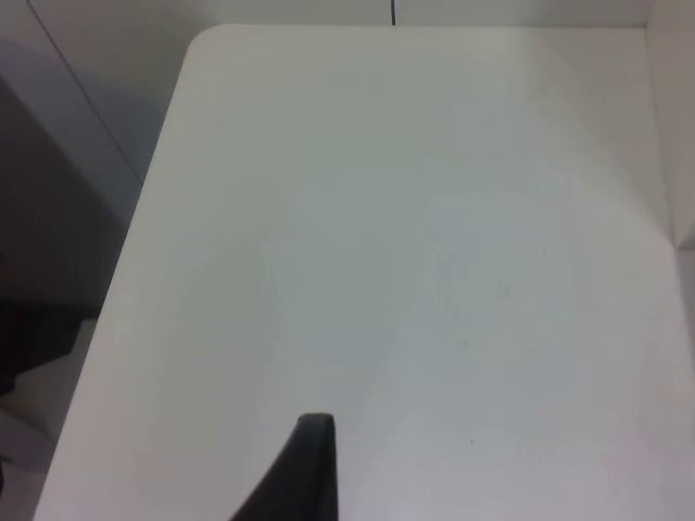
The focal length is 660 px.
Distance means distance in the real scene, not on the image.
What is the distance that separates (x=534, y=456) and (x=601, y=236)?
0.196 m

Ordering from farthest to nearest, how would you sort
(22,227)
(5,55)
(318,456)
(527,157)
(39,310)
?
1. (39,310)
2. (22,227)
3. (5,55)
4. (527,157)
5. (318,456)

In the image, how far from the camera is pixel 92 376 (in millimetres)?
527

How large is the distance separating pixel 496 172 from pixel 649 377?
0.704 feet

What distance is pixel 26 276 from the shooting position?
49.94 inches

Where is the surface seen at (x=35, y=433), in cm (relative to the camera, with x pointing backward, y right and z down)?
(-139.5, -65.7, 33.5)

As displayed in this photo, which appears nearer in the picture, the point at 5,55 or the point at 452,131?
the point at 452,131

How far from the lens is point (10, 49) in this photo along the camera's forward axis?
0.781 m

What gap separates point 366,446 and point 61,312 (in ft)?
3.660

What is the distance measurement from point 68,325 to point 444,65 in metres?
1.150

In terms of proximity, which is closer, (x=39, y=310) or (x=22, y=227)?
(x=22, y=227)

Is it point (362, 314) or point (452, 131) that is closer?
point (362, 314)

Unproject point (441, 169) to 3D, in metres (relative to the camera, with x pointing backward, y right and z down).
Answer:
(-0.600, 0.081, -0.092)

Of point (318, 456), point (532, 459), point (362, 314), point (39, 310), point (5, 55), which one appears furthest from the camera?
point (39, 310)

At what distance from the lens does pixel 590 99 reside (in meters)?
0.627

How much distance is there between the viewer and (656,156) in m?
0.588

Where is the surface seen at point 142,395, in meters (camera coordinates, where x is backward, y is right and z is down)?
(-0.515, -0.161, 0.095)

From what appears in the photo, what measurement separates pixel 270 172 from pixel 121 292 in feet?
0.558

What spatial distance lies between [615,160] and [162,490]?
1.506ft

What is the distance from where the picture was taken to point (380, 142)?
62.2 cm

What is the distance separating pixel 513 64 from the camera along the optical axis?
0.657 m

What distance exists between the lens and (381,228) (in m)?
0.574

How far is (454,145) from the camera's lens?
0.613 meters
